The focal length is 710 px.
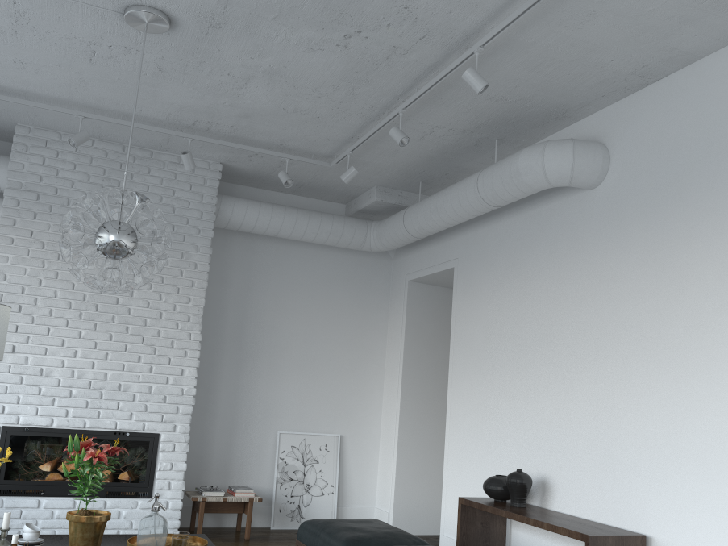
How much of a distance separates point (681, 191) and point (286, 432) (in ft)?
14.2

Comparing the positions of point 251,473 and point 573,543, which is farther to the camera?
point 251,473

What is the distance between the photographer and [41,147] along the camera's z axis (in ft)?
19.3

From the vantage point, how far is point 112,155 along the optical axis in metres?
6.06

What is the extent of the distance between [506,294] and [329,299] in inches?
90.9

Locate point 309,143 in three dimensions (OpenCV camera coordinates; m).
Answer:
(-0.43, -1.04, 5.78)

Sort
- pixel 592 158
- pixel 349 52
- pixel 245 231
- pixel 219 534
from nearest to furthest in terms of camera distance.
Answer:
pixel 349 52 < pixel 592 158 < pixel 219 534 < pixel 245 231

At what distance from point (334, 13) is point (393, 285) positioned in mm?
3995

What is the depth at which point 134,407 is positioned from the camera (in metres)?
5.86

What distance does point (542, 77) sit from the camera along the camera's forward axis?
14.2ft

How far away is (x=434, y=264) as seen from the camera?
21.9 ft

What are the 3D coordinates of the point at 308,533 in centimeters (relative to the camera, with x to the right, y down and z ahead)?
(-34, 161, 443)

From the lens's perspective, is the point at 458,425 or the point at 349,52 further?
the point at 458,425

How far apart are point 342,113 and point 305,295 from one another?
2.50 meters

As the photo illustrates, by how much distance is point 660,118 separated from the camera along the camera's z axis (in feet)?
13.7

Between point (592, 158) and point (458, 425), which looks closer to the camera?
point (592, 158)

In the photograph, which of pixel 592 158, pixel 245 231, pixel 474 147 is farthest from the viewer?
pixel 245 231

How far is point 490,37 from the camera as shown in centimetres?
375

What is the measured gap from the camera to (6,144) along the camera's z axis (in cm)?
632

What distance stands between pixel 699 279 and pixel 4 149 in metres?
5.65

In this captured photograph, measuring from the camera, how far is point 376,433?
7248 millimetres

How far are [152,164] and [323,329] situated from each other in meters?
2.29

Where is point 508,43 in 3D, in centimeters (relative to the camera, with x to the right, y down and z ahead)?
(80, -127, 396)
